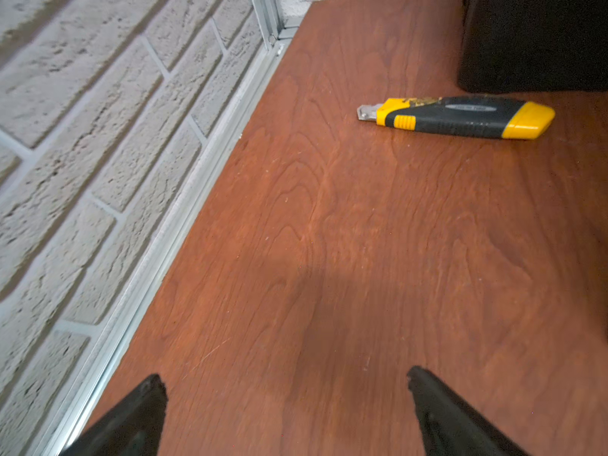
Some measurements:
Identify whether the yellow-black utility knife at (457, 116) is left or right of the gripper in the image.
right
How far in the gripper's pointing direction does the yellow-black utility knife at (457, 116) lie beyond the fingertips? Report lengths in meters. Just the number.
0.180
